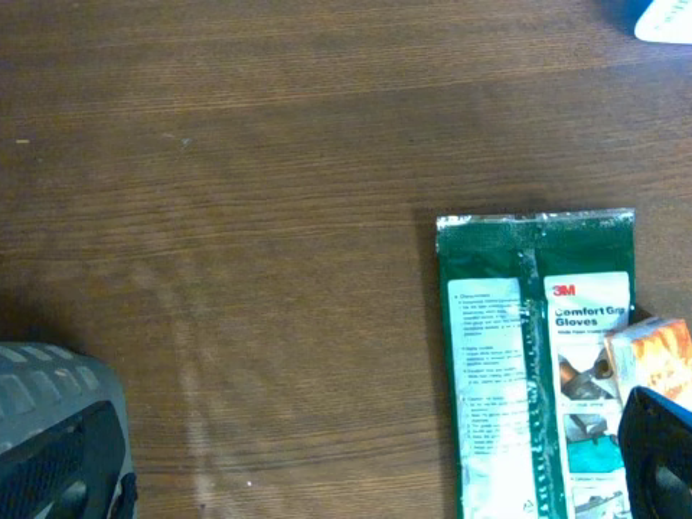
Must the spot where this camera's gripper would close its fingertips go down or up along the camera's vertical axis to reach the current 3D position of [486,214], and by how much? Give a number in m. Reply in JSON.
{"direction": "up", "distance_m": 0.067}

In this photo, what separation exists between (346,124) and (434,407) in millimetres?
218

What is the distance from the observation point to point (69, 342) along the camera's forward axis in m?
0.35

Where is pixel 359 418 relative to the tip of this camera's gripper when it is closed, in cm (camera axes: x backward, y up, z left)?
(-24.0, -8.0, -0.8)

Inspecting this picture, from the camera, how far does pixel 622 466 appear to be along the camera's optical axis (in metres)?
0.08

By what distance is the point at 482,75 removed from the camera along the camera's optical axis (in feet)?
1.16

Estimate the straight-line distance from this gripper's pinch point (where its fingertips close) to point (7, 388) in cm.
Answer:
23.1

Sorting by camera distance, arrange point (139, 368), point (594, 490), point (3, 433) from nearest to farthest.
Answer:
point (3, 433), point (594, 490), point (139, 368)

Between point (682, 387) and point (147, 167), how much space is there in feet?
1.33

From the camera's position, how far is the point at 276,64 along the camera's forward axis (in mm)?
361

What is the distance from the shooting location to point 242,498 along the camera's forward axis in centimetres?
33.3

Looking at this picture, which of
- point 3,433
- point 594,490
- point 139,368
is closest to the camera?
point 3,433

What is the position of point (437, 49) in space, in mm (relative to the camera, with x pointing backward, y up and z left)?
(-356, 161, -70)

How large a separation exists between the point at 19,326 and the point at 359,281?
25.5 cm

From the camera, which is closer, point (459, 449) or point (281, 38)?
point (459, 449)

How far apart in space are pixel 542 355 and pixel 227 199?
0.25 meters

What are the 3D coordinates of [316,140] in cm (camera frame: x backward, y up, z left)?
(-35.4, 9.0, 2.2)

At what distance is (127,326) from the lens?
13.71 inches

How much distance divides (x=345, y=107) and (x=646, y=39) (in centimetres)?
23.5

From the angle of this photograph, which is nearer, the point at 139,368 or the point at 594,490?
the point at 594,490

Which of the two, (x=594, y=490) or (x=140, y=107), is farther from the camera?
(x=140, y=107)

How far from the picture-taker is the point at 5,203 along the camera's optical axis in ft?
1.18

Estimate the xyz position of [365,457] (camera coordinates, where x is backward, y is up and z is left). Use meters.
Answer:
(-0.332, -0.141, -0.014)

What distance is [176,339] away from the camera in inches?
13.61

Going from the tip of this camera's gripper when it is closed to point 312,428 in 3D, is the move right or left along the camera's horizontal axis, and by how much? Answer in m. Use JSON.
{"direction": "left", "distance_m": 0.026}

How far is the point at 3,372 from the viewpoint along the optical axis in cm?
24.9

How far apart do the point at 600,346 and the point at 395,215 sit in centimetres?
17.0
